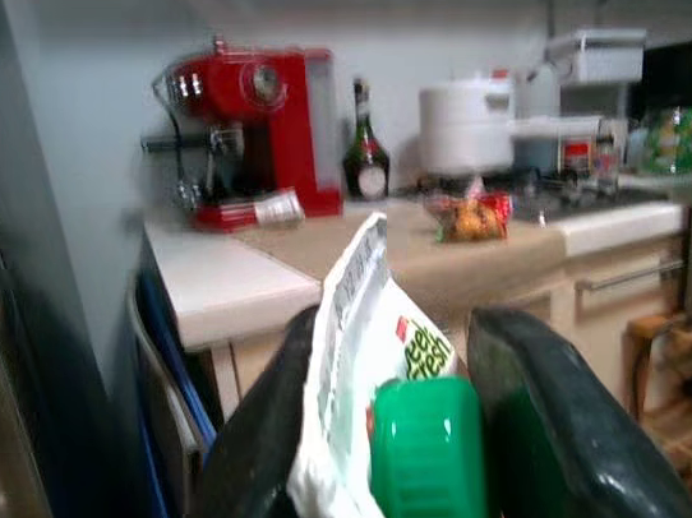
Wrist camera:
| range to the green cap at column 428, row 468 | 6.7 centimeters |
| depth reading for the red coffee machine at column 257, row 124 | 83.7 centimeters |
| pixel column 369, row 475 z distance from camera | 6.8 centimeters |
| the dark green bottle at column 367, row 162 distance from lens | 100.4 centimeters |
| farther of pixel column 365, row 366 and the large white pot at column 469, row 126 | the large white pot at column 469, row 126 |
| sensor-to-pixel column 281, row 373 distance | 6.9 centimeters |
